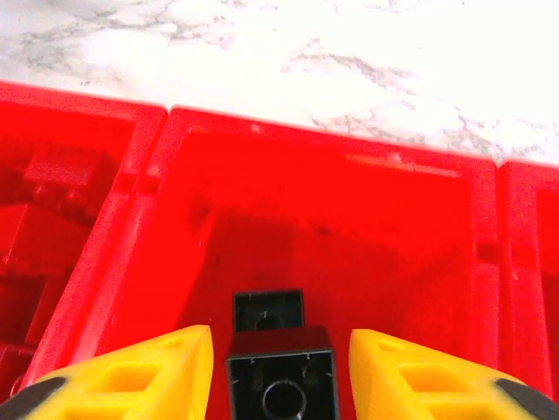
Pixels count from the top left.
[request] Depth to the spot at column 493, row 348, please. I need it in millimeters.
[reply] 95 mm or so.
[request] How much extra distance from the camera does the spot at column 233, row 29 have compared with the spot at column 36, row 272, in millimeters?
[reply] The spot at column 233, row 29 is 97 mm farther back.
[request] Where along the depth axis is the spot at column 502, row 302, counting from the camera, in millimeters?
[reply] It's 100 mm away.
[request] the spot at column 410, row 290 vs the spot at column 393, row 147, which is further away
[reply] The spot at column 410, row 290 is further away.
